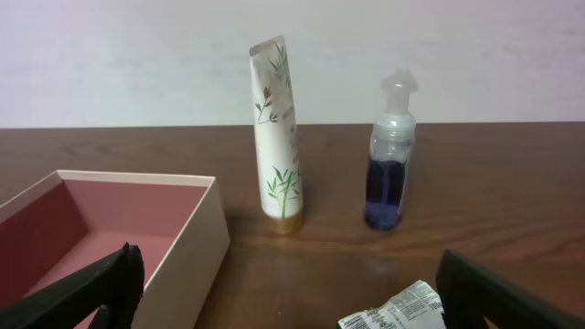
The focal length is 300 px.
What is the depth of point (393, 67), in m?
0.538
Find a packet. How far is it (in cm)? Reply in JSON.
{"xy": [394, 309], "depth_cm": 22.4}
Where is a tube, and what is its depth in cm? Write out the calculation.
Location: (278, 137)
Edges: (255, 137), (296, 133)
Size in pixels = √((296 - 255)² + (137 - 133)²) = 41 px
True size ≈ 4.1 cm
Distance = focal length × true size / size in pixels = 300 × 4.1 / 41 = 30.0 cm
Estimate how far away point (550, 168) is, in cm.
42.9
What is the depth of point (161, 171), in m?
0.490
